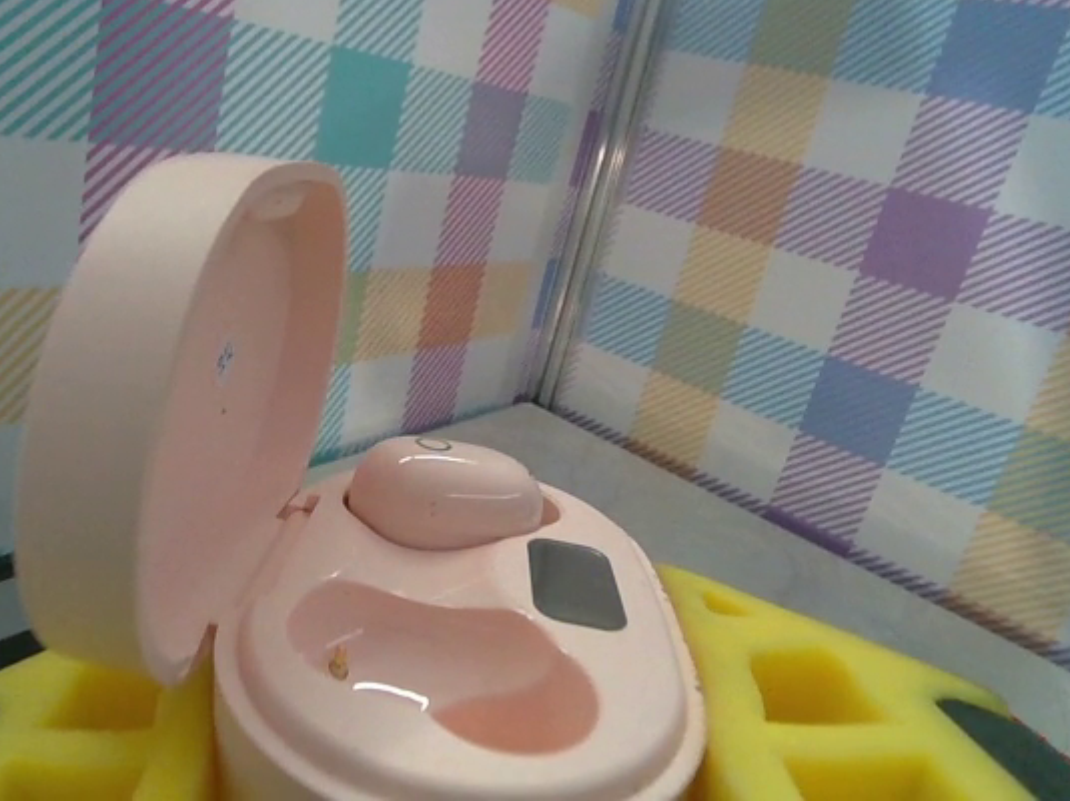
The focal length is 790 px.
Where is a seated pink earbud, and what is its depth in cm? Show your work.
Location: (439, 491)
Edges: (347, 493), (542, 493)
Size in pixels = 542 - 347 = 195 px
Actual size ≈ 2.1 cm
Depth = focal length * actual size / size in pixels = 790 * 2.1 / 195 = 8.5 cm
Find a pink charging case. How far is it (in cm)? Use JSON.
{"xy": [483, 721], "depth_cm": 6.0}
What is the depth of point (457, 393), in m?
0.87
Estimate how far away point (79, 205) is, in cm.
47.1
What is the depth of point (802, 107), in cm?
80.0
